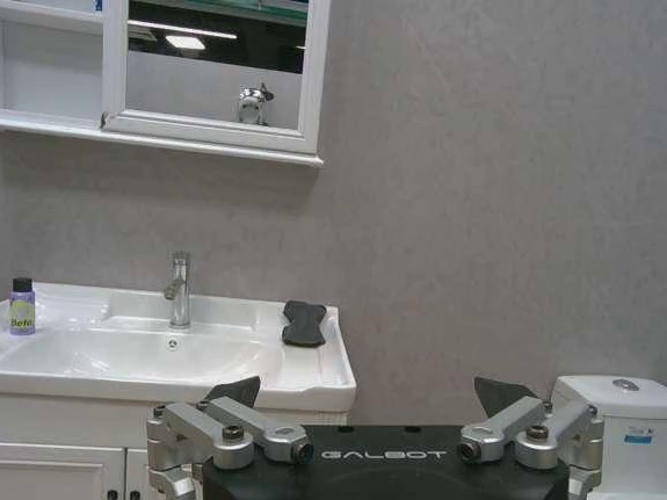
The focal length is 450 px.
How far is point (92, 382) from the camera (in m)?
0.75
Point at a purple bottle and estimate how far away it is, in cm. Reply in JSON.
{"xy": [22, 295], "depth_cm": 95.7}
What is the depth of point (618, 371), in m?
1.37
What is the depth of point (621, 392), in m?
1.24
